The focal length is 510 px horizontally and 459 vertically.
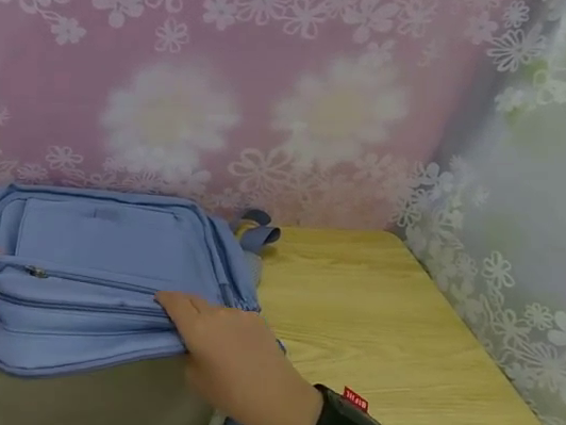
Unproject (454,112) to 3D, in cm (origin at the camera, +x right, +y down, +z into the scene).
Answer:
(22.9, -15.4, 76.4)

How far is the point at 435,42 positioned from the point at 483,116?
5.40 inches

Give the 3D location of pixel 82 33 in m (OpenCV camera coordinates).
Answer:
(-0.212, -0.214, 0.507)

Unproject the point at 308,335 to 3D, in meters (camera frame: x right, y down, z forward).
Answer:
(0.028, 0.167, 0.675)

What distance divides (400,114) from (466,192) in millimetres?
146

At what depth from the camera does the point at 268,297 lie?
0.706m

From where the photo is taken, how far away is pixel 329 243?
856mm

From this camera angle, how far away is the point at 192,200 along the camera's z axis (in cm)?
73.2

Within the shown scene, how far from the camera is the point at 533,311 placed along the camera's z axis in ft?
2.234

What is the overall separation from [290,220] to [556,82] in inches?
15.45

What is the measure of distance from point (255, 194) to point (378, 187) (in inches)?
7.54

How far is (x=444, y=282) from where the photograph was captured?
0.817 meters

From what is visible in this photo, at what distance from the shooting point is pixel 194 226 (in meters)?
0.672

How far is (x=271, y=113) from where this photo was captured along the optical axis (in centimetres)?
67.5

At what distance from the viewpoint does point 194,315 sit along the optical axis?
37.7 cm

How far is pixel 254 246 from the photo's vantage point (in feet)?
2.371

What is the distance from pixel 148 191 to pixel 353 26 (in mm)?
359
